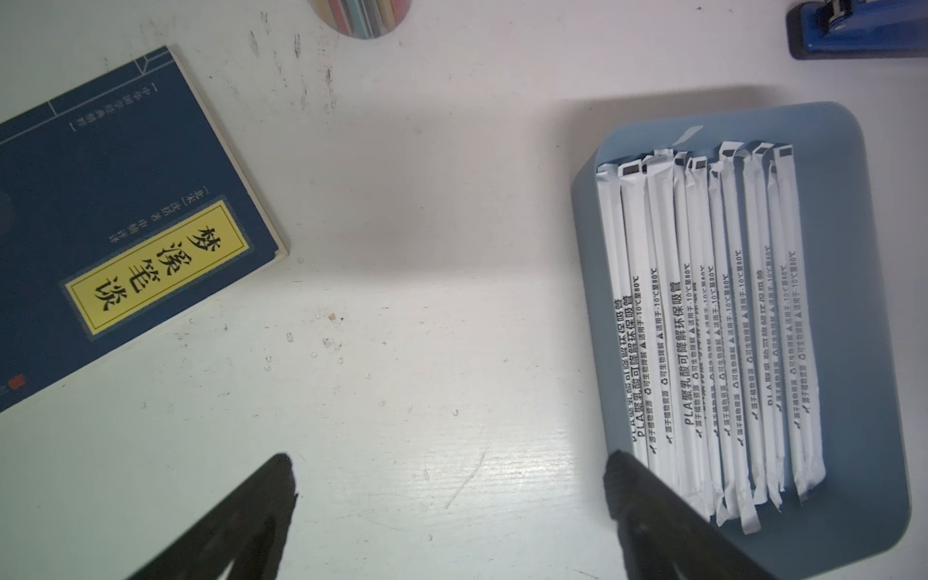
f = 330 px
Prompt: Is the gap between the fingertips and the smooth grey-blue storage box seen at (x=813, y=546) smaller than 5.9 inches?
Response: no

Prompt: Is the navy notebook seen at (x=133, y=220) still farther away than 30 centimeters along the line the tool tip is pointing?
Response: no

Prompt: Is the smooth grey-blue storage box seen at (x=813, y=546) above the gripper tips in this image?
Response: no

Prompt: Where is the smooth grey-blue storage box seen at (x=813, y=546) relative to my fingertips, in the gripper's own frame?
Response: right 9.1 inches, down 5.9 inches and forward 2.1 inches

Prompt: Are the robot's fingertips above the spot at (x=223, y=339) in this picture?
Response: no

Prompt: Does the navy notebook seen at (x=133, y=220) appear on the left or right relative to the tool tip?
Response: left

